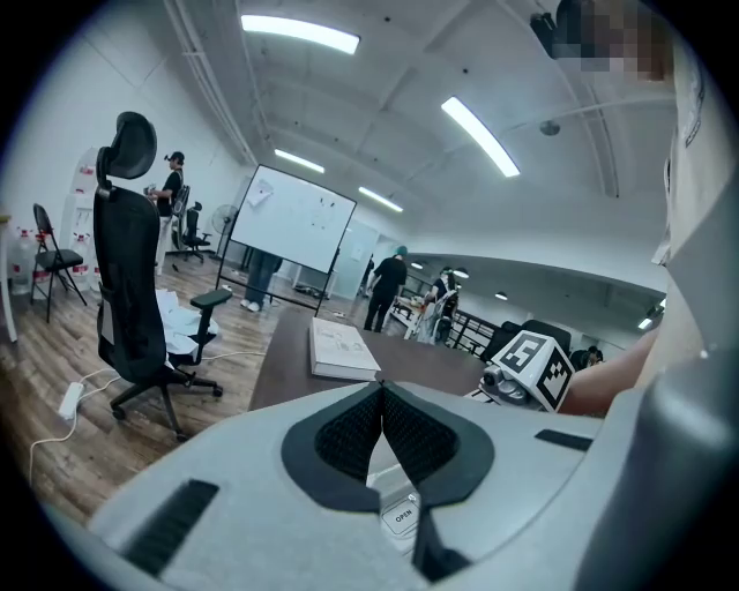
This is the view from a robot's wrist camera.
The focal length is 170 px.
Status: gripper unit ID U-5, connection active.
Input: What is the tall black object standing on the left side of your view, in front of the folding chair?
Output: It is a black office chair with a headrest.
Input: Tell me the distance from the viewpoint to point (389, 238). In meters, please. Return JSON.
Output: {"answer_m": 5.16}
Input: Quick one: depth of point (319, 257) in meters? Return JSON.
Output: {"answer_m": 1.85}
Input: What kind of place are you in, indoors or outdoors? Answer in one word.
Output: Indoors
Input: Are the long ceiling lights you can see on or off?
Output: The long ceiling lights are on.
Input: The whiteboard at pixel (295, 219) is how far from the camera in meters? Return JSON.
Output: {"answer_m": 1.69}
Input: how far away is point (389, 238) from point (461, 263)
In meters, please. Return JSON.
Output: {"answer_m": 2.42}
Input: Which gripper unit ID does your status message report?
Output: The status message reports gripper unit ID U-5.
